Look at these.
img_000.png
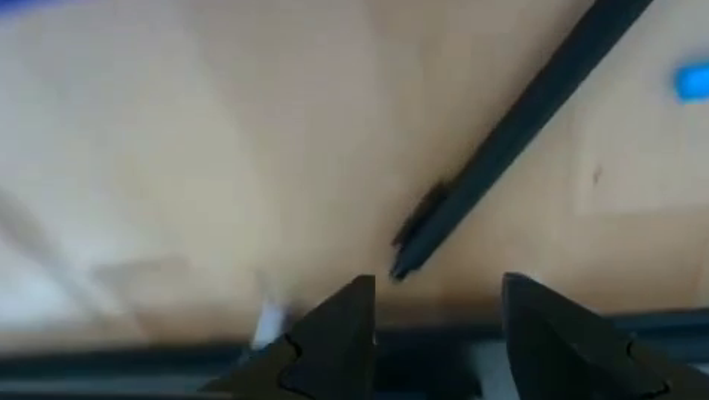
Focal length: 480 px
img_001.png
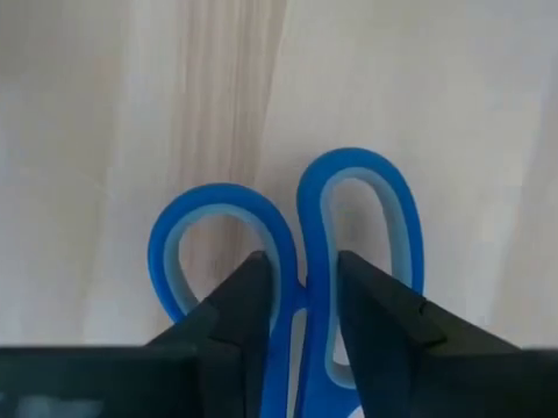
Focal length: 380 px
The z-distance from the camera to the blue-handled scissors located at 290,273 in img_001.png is 10 centimeters.
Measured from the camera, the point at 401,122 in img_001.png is 12 centimeters away.
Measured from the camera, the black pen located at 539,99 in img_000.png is 12 centimeters away.
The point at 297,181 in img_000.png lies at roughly 15 centimeters from the camera.
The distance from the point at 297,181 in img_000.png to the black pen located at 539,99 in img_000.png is 7 centimeters.
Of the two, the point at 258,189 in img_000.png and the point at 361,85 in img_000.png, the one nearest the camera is the point at 361,85 in img_000.png.
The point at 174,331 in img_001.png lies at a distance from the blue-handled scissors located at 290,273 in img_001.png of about 4 centimeters.
